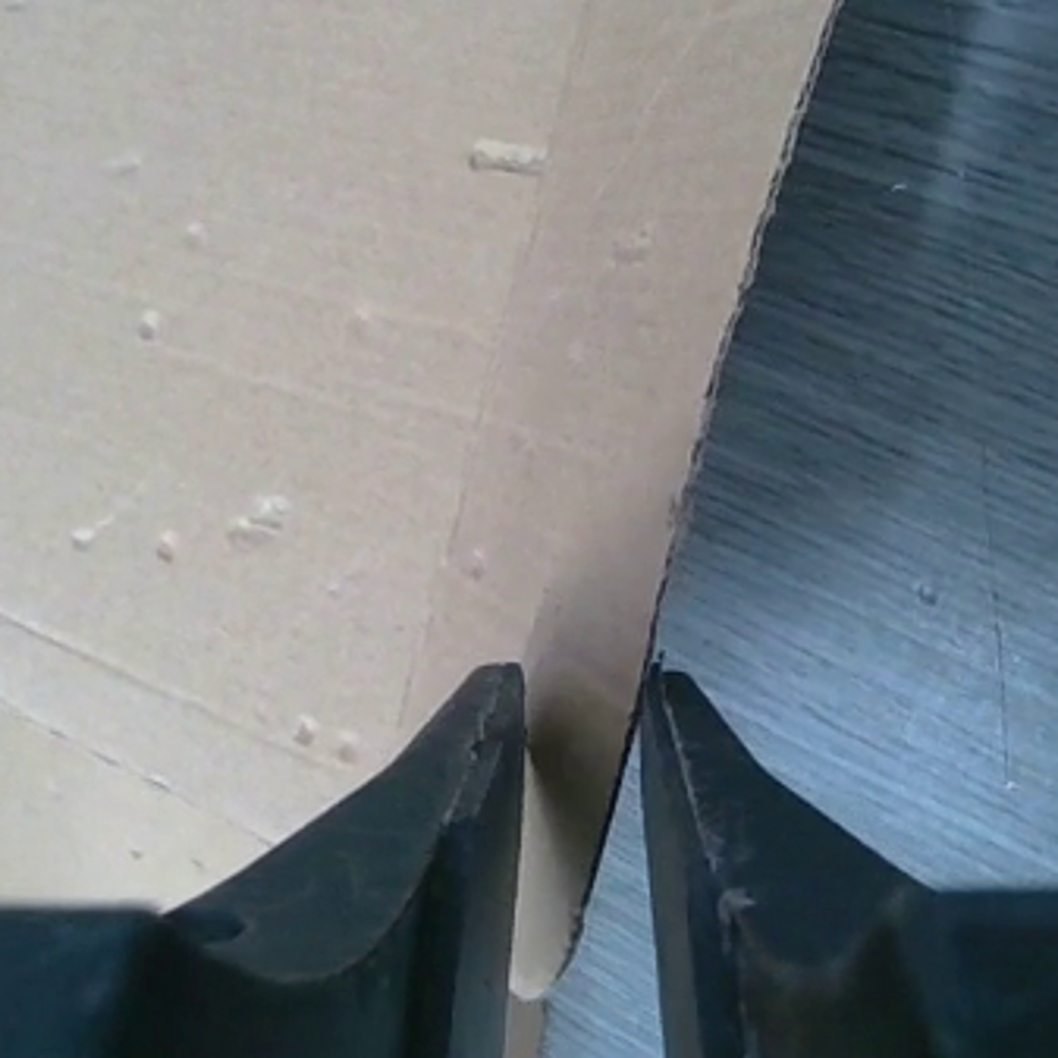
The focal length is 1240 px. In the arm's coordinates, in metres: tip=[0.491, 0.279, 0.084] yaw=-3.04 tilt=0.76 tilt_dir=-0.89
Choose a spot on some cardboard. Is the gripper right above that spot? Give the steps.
Cardboard: pixel (183, 208)
Where the gripper would land: (582, 675)
Error right in the image ≈ -0.081 m
Error up in the image ≈ 0.055 m
Image right, in the arm's axes = (cos(yaw), sin(yaw)) = (cos(-3.04), sin(-3.04)) = (-0.995, -0.101)
Image up, in the arm's axes = (-sin(yaw), cos(yaw)) = (0.101, -0.995)
Move = error right × image right + error up × image up = -0.081 × (-0.995, -0.101) + 0.055 × (0.101, -0.995) = (0.086, -0.047) m
Goal = tip + move = (0.491, 0.279) + (0.086, -0.047) = (0.577, 0.232) m
Distance to move = √(0.086² + (-0.047)²) = 0.098 m
Lined up (within 0.02 m)? 0.098 ≥ 0.02, so no
